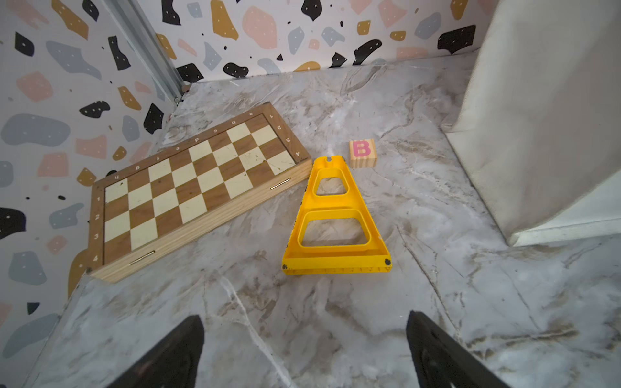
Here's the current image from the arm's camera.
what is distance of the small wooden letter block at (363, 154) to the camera 25.6 cm
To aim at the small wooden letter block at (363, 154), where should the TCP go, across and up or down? right 6.6 cm, then up 1.8 cm
